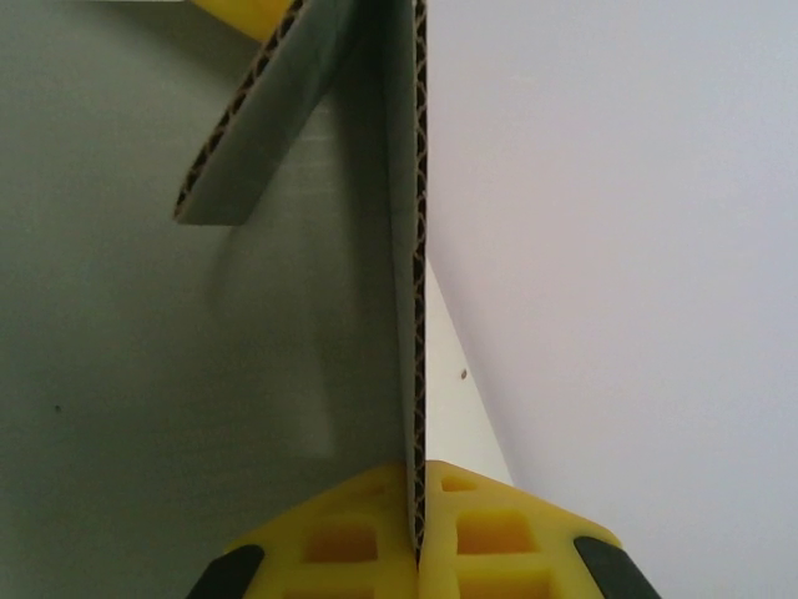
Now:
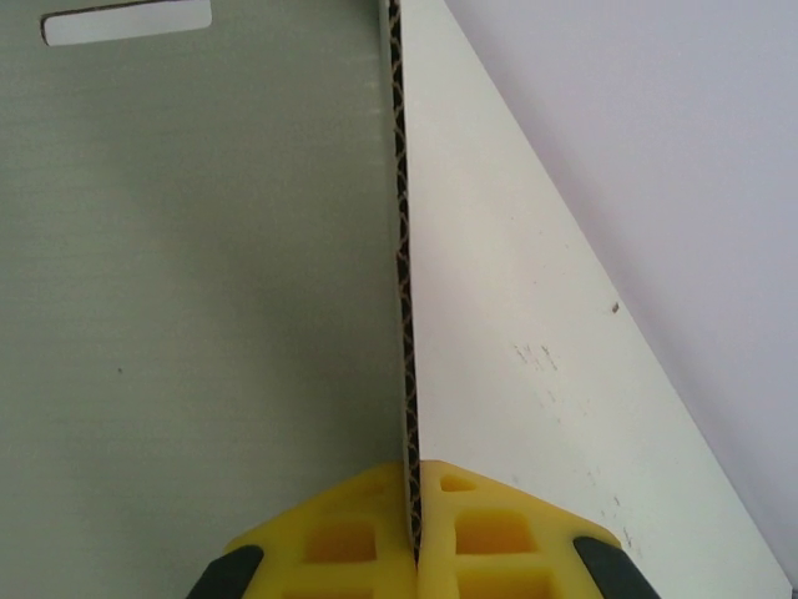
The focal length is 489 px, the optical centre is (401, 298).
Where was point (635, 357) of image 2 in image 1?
[475, 421]
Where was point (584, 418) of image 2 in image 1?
hidden
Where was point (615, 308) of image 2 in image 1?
[463, 375]
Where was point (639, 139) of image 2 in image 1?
[511, 226]
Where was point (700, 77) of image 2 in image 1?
[572, 189]
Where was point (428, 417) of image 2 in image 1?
hidden
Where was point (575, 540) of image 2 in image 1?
on the gripper
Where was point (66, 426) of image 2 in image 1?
out of view
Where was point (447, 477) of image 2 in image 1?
on the gripper
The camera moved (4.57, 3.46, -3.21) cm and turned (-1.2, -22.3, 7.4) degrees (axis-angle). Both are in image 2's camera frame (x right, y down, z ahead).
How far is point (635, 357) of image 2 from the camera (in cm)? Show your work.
In image 1: (475, 421)
Lens distortion: small
Without the rotation = (475, 421) rotated by (1.2, 22.3, -7.4) degrees = (710, 403)
Disparity in x = 710 − 635 = 75 px
Pixels from centre = 710 − 401 = 309 px
Depth = (focal length × move right − pixels from centre × move ahead) / disparity = (489 × 4.57 − 309 × (-3.21)) / 75 = (2234.73 − (-991.89)) / 75 = 3226.62 / 75 = 43.0 cm
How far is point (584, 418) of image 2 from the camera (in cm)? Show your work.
In image 1: hidden, so can't triangulate
Depth by eye ≈ 36.2 cm
